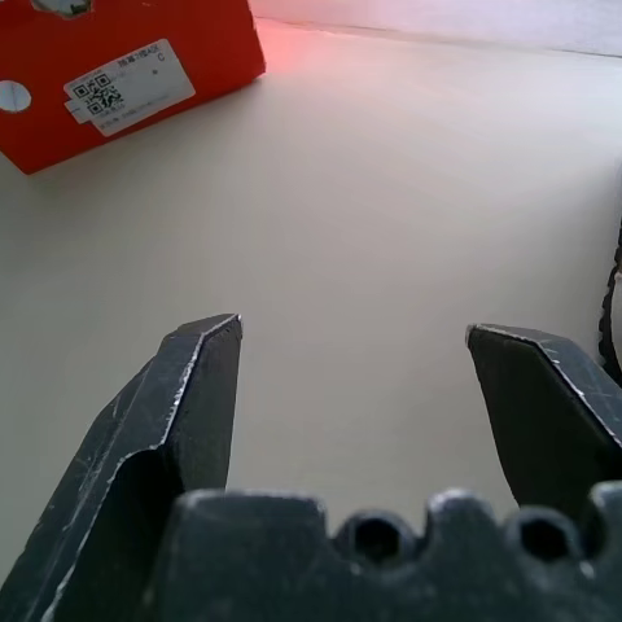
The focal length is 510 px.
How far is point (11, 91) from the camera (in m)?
0.24
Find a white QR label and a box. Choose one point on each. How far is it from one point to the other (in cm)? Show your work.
White QR label: at (121, 93), depth ≈ 26.3 cm
Box: at (55, 78), depth ≈ 24.7 cm
Offset in the image plane ≈ 2.6 cm
Depth offset = 26.3 − 24.7 = 1.6 cm
Total distance = √(offset in the image plane² + depth offset²) = √(2.6² + 1.6²) = 3.1 cm
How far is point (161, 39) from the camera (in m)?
0.25
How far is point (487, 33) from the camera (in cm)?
27.3
